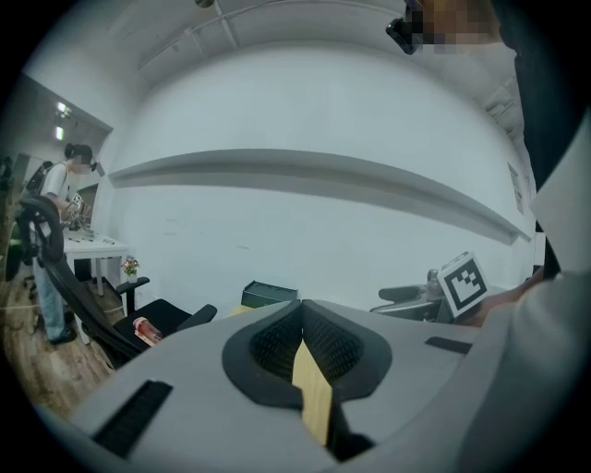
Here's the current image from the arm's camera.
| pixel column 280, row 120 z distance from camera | 0.61 m |
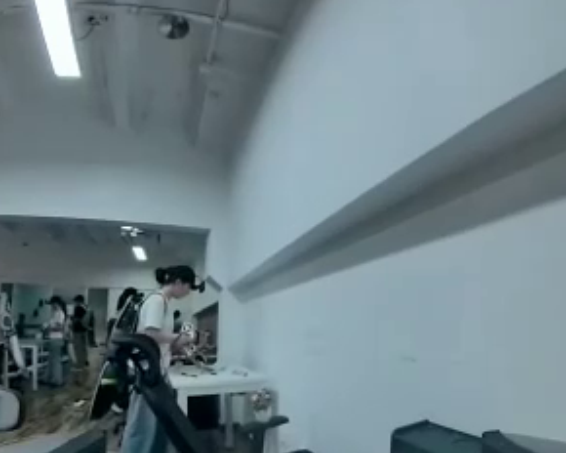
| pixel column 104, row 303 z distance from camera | 4.01 m |
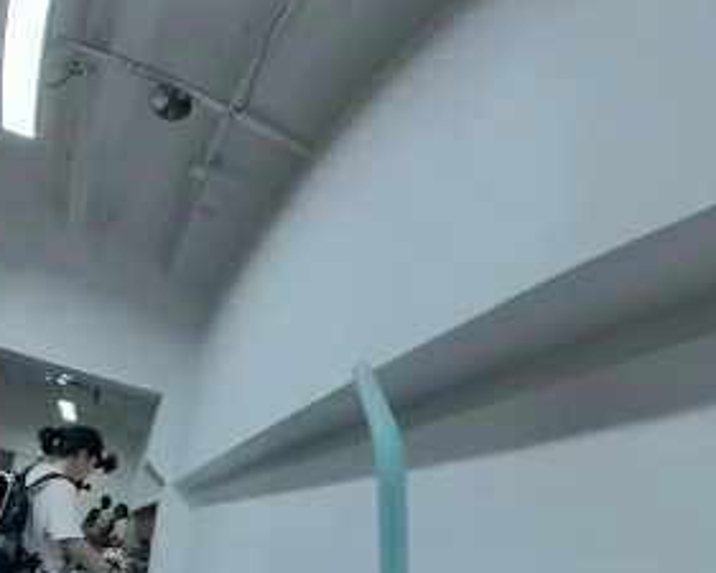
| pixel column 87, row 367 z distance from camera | 2.38 m |
